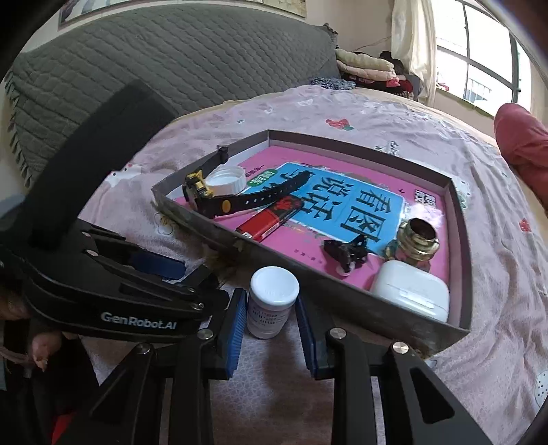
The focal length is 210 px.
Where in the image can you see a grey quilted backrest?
(171,51)

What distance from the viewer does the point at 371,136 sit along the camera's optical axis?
38.3 centimetres

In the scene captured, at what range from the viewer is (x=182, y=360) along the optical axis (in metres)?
0.06

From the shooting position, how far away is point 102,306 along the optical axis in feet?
0.18

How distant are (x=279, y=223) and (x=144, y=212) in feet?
0.54

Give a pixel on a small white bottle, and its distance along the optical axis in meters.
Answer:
(273, 301), 0.103 meters

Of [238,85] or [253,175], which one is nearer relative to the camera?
[253,175]

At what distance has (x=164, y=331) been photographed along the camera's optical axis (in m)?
0.08

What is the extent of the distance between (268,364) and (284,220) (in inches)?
4.63

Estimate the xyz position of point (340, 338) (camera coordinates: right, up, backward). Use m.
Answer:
(0.026, -0.038, -0.071)

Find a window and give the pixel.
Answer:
(480, 68)

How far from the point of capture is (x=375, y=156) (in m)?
0.25

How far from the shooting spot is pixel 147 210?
216 millimetres

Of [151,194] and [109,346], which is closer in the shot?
[109,346]

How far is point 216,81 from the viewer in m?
0.65

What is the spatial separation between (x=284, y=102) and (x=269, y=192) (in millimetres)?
573

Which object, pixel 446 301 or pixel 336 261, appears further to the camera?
pixel 336 261

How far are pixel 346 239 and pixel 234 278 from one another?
0.319ft

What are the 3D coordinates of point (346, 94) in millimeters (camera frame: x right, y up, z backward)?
(325, 629, -714)

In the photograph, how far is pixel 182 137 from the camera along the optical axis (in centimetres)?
39.5
